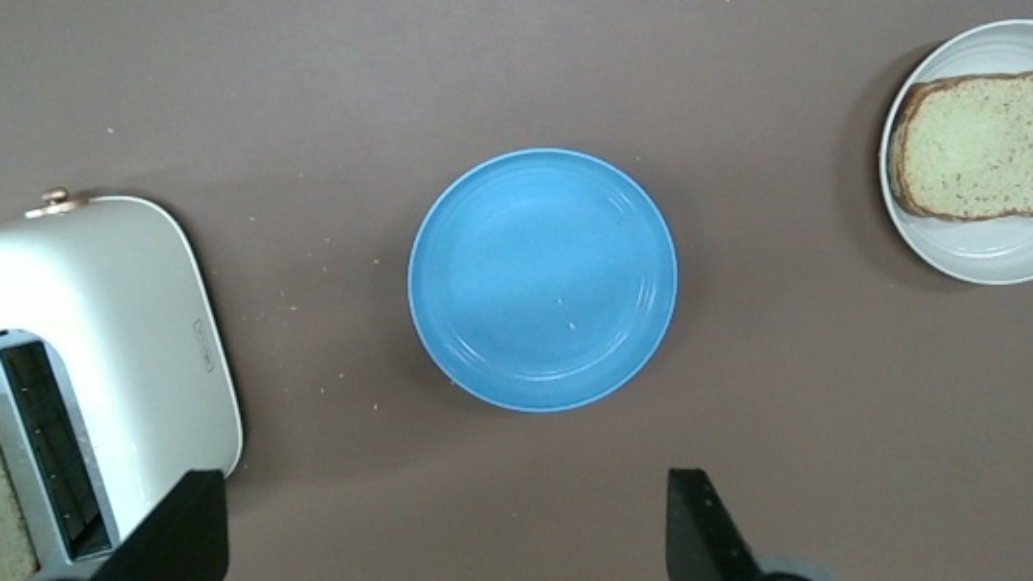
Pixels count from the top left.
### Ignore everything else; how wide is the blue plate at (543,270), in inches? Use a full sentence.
Side to side, the width of the blue plate at (543,270) is about 7.8 in.

